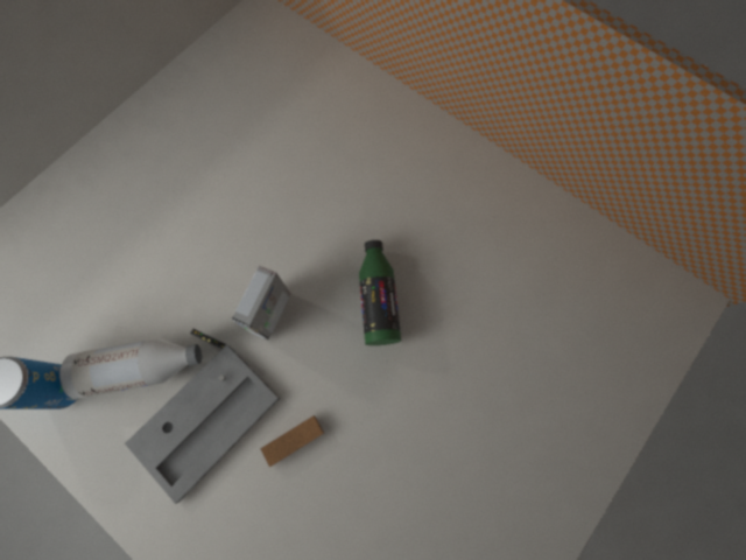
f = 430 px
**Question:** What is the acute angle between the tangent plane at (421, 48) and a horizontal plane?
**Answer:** 90 degrees

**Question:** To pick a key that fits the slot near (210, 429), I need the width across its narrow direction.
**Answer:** 3.6 cm

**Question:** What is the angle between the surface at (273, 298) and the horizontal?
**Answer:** 90 degrees

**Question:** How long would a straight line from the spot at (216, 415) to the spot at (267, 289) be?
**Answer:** 21.8 cm

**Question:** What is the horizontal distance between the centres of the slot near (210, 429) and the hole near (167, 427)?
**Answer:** 6.4 cm

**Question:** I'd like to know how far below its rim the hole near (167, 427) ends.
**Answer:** 0.9 cm

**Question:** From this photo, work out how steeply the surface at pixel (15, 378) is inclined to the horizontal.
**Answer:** 1 degree

